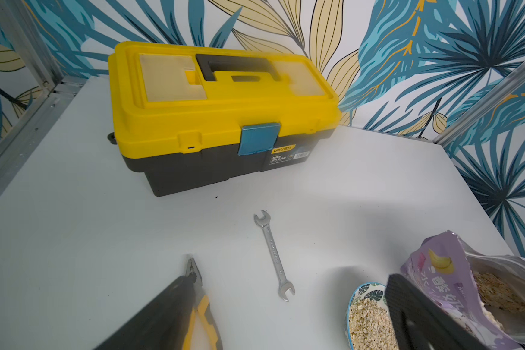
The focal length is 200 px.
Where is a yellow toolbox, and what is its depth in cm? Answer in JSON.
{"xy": [218, 114], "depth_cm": 26.8}
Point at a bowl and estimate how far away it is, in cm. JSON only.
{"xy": [372, 290], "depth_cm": 34.1}
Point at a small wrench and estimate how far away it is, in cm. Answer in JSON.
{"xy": [262, 222], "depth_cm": 38.6}
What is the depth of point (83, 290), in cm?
26.2
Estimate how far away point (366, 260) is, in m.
0.417
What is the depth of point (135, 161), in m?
0.248
